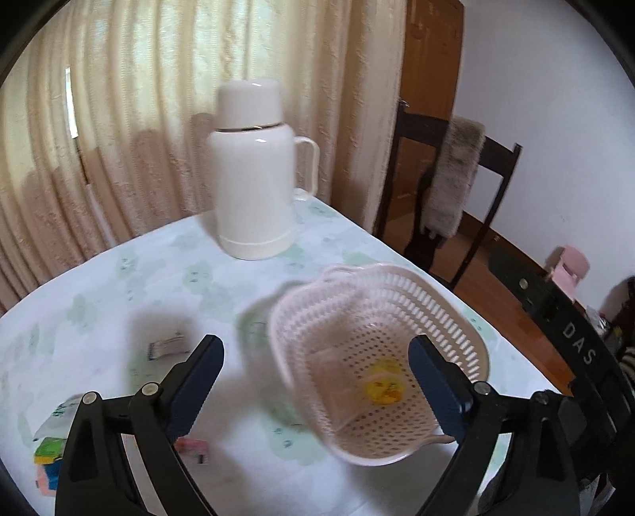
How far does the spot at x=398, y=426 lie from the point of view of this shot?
Around 18 cm.

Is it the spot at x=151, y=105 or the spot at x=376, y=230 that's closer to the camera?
The spot at x=151, y=105.

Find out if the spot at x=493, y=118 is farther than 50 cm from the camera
Yes.

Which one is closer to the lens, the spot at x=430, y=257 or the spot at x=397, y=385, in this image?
The spot at x=397, y=385.

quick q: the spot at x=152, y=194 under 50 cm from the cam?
No.

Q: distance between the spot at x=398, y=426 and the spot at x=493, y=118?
Around 215 cm.

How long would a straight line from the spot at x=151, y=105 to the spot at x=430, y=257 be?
Around 107 cm.

